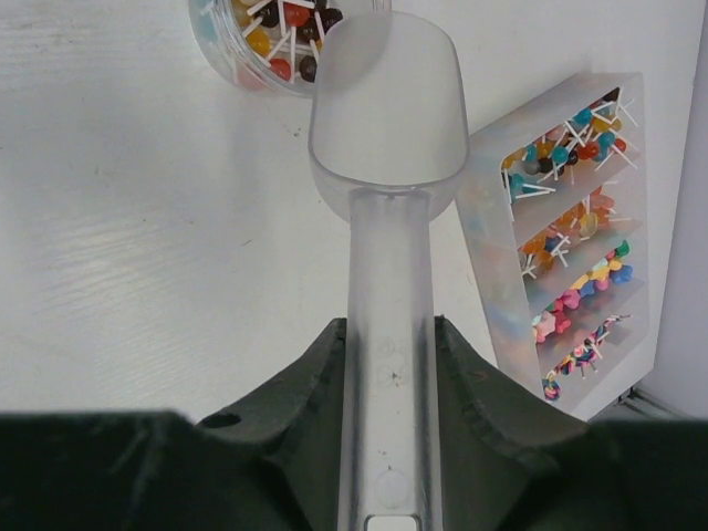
What's the depth of the surface at [688, 114] in this frame?
0.516m
how far away is the surface at [530, 85] from the camera in this shot
0.380m
Report the depth value at the surface at [594, 366].
0.484m
Under 0.87m from the camera, the surface at [628, 406]? Yes or no?
Yes
Which one is more distant from the lens: the surface at [12, 74] or the surface at [281, 186]?
The surface at [281, 186]
i need the depth for the surface at [365, 281]
0.136m
what is distance between the surface at [365, 281] and the surface at [12, 74]
0.198m
